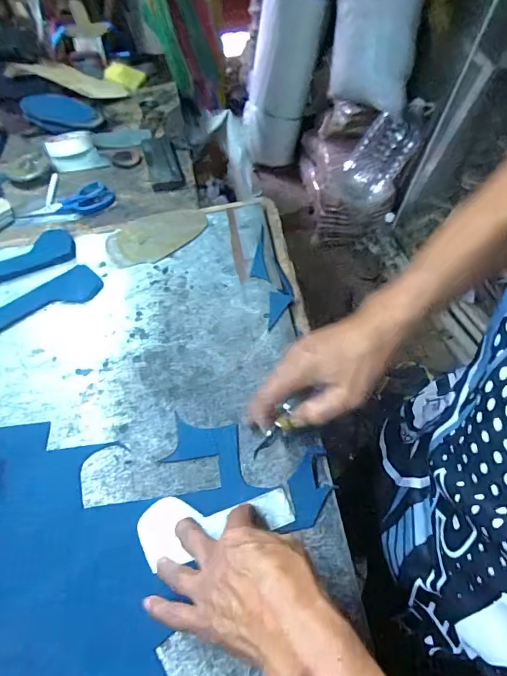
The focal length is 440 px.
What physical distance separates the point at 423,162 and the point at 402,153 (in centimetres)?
8.8

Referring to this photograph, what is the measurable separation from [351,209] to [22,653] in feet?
5.694

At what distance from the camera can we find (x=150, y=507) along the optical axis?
1.340ft

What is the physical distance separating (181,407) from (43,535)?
0.556ft

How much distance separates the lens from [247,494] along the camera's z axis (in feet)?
1.354

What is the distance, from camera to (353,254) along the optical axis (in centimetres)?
183.4

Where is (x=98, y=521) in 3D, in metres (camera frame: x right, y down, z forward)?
(-0.143, 0.169, 0.406)

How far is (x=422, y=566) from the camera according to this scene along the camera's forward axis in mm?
388

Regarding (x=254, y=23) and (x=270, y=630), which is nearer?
(x=270, y=630)

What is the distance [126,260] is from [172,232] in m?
0.076

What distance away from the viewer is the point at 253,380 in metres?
0.482

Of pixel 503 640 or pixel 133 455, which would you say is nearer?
pixel 503 640

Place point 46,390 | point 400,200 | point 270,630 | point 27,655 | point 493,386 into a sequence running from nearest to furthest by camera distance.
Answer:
point 270,630, point 493,386, point 27,655, point 46,390, point 400,200

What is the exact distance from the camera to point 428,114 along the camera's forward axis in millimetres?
1677

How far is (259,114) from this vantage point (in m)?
2.102

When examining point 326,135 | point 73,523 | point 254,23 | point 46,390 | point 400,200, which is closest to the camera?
point 73,523

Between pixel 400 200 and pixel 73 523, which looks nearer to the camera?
pixel 73 523

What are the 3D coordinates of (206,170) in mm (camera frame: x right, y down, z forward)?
(-129, -461, 1214)

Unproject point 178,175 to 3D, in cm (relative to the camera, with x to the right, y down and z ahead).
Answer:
(-12.8, -28.0, 75.8)

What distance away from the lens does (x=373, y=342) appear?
1.195ft

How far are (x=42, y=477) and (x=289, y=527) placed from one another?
24.3cm

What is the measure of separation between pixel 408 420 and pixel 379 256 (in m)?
1.417

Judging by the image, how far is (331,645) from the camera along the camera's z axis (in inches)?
9.16
